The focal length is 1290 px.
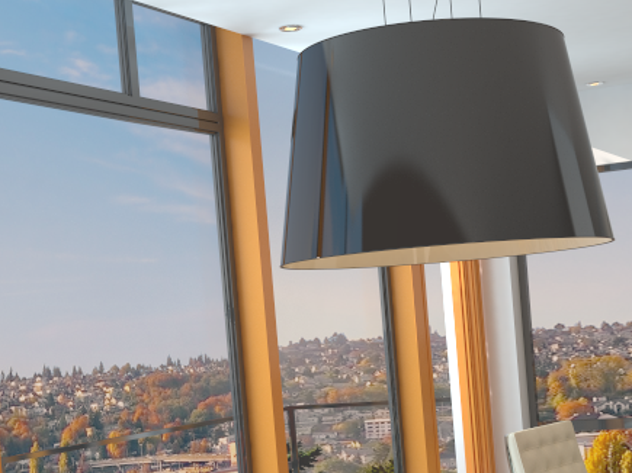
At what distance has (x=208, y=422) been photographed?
6.89 m

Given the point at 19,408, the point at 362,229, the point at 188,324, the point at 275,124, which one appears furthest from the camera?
the point at 275,124

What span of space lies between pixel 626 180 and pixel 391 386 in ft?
8.17

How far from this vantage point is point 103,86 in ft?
21.2

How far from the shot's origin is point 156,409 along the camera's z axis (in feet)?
21.3

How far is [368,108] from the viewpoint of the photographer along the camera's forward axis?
199 centimetres

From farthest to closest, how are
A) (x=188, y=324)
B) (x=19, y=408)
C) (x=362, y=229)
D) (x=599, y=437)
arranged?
(x=599, y=437)
(x=188, y=324)
(x=19, y=408)
(x=362, y=229)

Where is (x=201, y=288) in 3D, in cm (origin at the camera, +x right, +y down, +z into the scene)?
(-61, 28, 698)

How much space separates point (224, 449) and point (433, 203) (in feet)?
17.2

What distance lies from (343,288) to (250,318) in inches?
52.1

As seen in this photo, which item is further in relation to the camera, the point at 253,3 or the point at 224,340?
the point at 224,340

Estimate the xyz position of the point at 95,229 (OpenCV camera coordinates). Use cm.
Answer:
(-104, -2, 627)

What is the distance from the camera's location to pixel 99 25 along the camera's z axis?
6484 mm

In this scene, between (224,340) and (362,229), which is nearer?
(362,229)

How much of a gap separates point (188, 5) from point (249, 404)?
2169mm

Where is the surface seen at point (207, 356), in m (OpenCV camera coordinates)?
(-0.58, 0.64, 6.95)

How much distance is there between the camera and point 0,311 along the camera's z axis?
565 centimetres

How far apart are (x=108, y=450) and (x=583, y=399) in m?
4.74

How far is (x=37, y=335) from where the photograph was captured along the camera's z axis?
5.82 metres

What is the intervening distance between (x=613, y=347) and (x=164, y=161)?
4354 mm

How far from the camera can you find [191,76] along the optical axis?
7.12 m

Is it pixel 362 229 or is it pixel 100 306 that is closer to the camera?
pixel 362 229

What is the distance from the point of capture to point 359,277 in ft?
28.2
